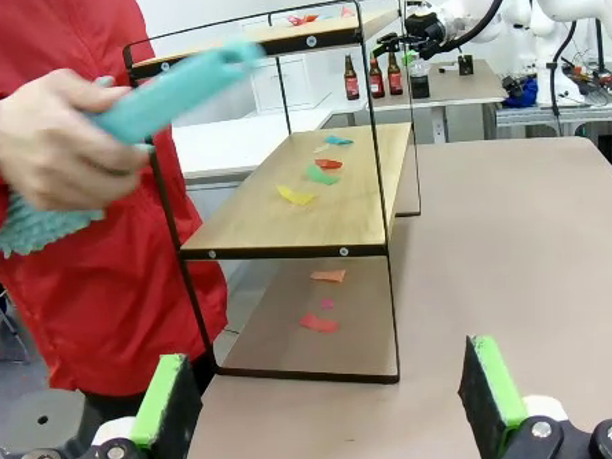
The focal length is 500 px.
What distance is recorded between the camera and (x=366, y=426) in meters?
0.440

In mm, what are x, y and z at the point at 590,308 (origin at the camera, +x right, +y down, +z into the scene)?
(337, 96, 521)

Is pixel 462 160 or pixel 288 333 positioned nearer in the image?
pixel 288 333

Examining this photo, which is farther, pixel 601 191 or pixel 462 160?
pixel 462 160

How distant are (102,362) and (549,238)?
2.207 feet

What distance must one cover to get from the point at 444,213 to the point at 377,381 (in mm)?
401

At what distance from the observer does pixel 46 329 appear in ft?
2.015

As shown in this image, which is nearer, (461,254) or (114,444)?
(114,444)

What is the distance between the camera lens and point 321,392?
0.491 meters

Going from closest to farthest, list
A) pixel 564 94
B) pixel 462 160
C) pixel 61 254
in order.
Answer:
pixel 61 254 < pixel 462 160 < pixel 564 94

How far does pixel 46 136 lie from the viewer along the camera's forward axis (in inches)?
11.51

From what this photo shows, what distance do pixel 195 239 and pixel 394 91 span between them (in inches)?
75.40

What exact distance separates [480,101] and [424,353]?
1675 millimetres

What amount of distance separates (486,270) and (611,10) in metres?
0.703

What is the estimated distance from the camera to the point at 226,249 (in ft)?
1.499

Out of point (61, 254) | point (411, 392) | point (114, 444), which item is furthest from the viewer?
point (61, 254)

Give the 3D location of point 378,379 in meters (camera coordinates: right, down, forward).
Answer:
(0.074, 0.153, 0.488)

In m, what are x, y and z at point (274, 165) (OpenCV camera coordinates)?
(-0.041, -0.084, 0.654)

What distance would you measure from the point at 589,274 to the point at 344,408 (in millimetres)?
371

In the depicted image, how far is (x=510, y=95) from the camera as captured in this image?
2.013 m

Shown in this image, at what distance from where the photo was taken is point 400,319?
1.902 feet

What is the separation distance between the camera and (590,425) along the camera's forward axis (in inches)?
14.76

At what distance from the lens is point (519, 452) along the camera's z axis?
3.32 inches
